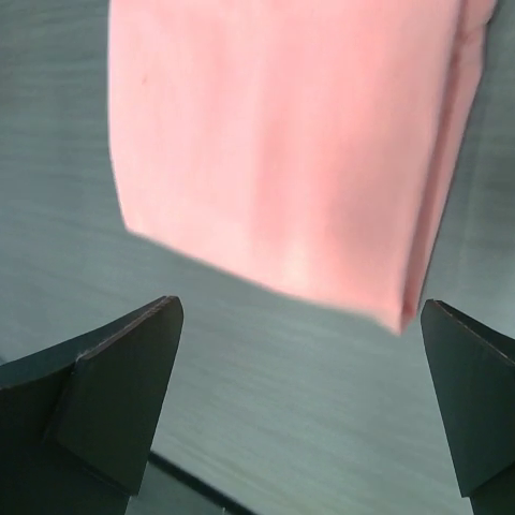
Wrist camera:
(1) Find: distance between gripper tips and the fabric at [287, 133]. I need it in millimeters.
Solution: ~138 mm
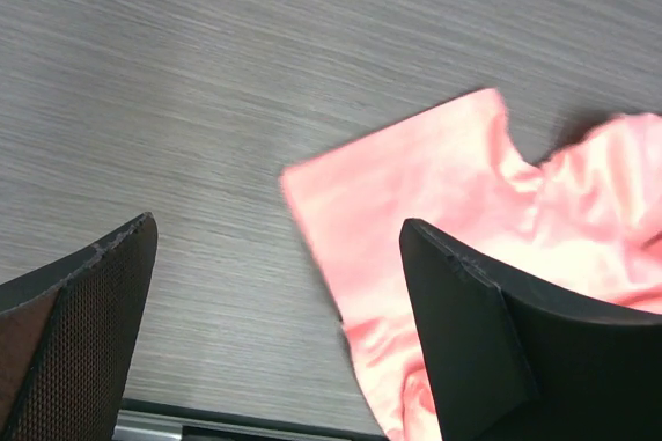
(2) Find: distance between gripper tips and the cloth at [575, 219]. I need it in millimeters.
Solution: ~311 mm
